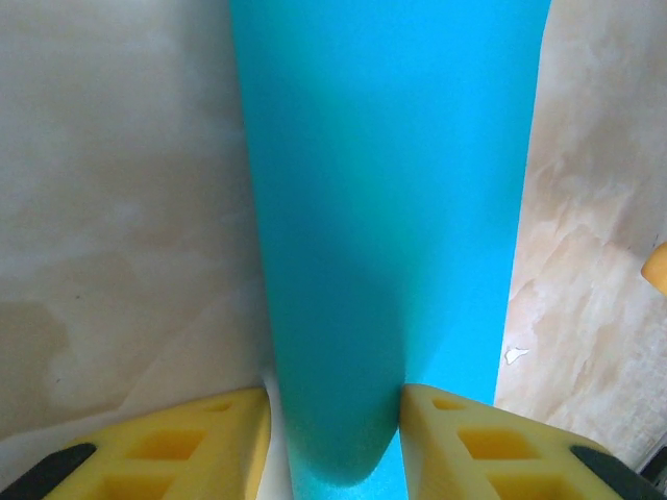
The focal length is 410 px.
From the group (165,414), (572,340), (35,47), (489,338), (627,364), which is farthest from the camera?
(627,364)

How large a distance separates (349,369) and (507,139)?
0.07m

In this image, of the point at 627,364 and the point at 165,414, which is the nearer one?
the point at 165,414

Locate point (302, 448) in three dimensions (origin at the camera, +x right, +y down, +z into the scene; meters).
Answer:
(-0.006, 0.046, 0.096)

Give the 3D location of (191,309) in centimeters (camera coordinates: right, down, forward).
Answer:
(-2.5, 1.0, 7.6)

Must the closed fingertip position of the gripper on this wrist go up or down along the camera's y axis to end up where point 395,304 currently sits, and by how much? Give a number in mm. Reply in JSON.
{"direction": "up", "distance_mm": 23}

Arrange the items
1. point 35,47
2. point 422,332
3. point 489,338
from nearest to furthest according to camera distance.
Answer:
point 35,47 → point 422,332 → point 489,338

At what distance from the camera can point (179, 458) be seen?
0.234ft

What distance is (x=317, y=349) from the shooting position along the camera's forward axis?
83 millimetres

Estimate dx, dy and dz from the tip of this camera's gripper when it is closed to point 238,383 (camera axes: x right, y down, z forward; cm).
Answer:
(-2.0, -0.7, -0.7)

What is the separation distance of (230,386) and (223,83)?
59 millimetres

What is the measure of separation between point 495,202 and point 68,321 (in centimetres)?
9.8

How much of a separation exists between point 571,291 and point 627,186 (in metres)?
0.05

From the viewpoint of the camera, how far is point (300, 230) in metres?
0.07

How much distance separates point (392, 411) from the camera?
0.10m

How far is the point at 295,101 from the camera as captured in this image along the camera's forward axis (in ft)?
0.21

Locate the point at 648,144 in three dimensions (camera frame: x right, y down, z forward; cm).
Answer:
(13.4, -4.5, 16.8)

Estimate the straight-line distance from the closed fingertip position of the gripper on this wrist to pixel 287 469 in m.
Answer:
0.03

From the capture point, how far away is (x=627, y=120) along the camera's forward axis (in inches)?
5.98

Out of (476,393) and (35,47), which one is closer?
(35,47)

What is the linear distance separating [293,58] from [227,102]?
0.01 metres

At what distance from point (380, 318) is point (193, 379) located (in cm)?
4.1

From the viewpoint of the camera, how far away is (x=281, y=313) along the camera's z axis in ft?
0.26

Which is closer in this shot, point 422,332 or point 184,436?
point 184,436

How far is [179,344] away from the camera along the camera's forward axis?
7.7 cm

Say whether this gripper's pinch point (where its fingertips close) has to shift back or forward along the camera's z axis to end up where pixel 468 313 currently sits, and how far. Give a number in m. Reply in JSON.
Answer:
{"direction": "forward", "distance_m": 0.021}

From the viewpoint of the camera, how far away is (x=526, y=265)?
0.460 feet
